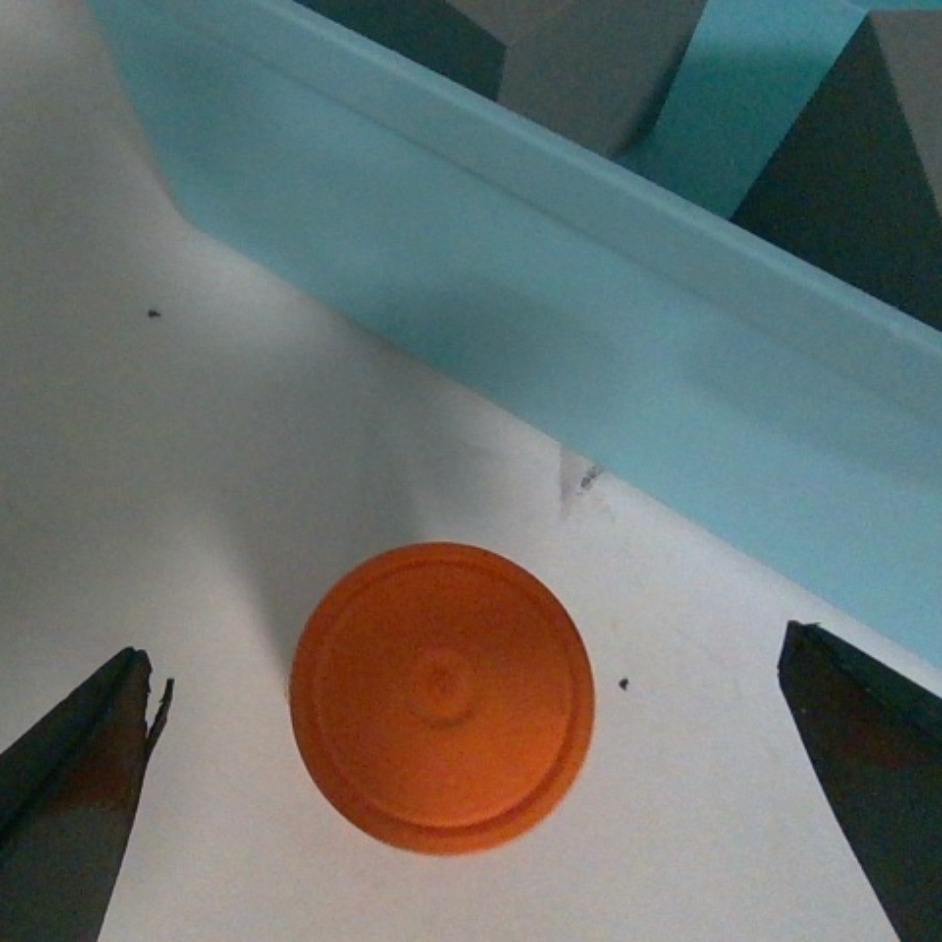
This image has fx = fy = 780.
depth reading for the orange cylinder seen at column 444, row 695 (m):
0.116
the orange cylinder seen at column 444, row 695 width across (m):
0.045
